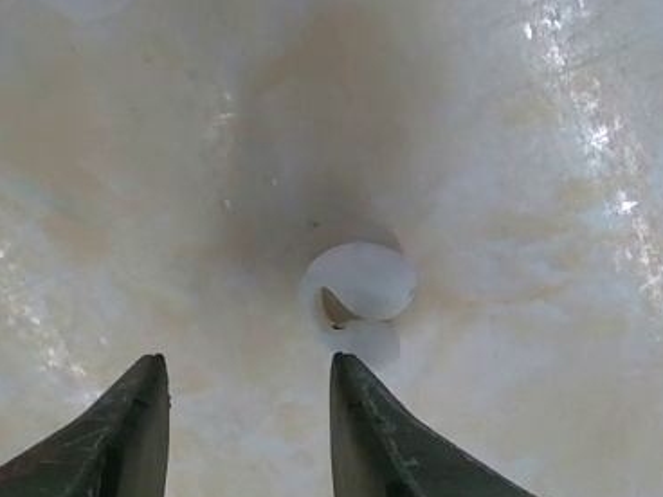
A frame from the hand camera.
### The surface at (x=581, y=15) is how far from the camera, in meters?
~0.142 meters

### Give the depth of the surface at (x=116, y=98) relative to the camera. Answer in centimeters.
~15.2 centimeters

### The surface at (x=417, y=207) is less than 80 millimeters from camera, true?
no

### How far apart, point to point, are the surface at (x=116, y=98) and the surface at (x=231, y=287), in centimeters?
~4.6 centimeters

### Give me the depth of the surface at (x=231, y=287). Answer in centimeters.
~16.5 centimeters

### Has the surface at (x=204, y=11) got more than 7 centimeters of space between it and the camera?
yes

